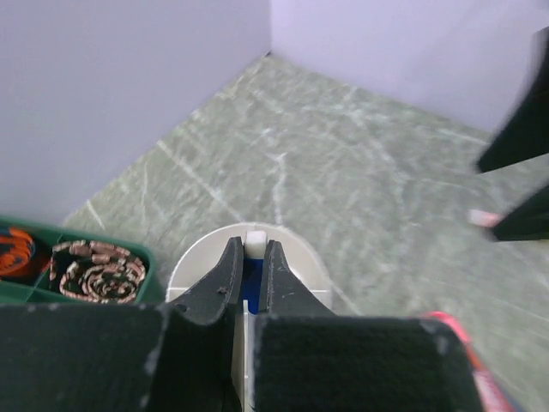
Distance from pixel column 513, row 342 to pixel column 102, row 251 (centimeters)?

46.7

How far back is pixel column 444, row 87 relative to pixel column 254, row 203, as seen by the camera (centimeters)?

10.8

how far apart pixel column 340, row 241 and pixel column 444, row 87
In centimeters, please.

37.0

